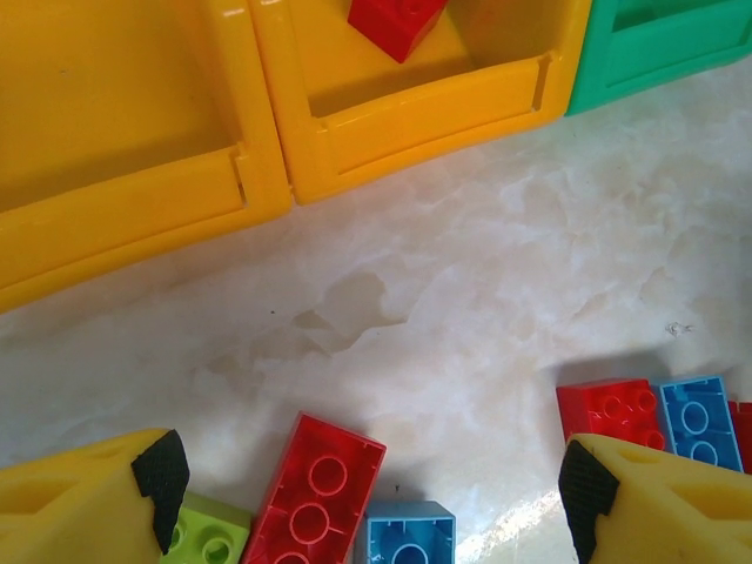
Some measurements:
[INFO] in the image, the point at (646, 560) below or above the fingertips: below
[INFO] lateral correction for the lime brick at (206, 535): left by 5.3 cm
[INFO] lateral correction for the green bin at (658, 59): right by 12.4 cm
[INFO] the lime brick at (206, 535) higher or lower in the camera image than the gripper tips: lower
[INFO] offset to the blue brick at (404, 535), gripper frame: right by 1.2 cm, down by 7.7 cm, forward by 3.7 cm
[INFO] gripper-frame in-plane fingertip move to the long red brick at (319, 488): left by 1.8 cm, down by 5.8 cm
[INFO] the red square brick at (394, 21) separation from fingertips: 17.7 cm
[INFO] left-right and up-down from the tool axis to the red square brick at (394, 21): right by 0.9 cm, up by 8.7 cm
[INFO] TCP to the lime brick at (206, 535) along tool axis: 2.7 cm
